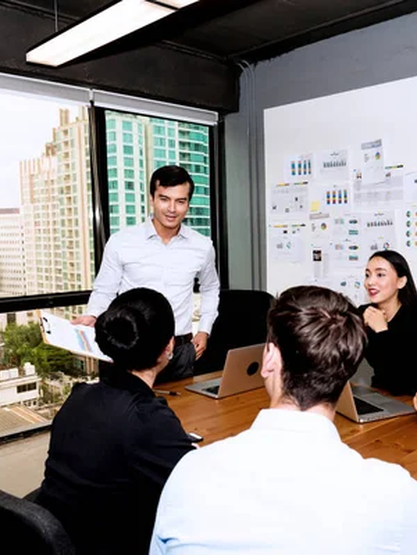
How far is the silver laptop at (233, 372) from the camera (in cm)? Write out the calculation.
Opposite edges: (185, 387), (261, 366)
True span ≈ 30.7 cm
Span in the image = √((261 − 185)² + (387 − 366)²) = 79 px
Focal length ≈ 570 px
Depth = focal length × true span / span in the image = 570 × 30.7 / 79 = 221.5 cm
